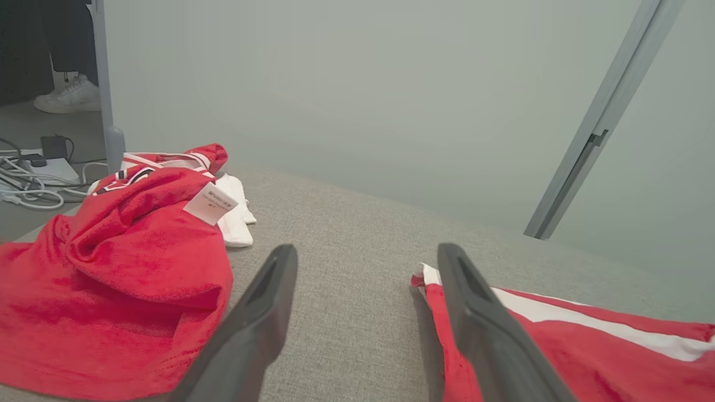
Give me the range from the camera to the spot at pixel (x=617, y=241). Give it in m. Approximately 0.766 m
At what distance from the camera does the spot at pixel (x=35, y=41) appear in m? Approximately 1.288 m
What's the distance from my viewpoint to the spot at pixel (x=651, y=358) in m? Approximately 0.262 m
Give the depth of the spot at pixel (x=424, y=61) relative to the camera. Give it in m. Approximately 0.681 m
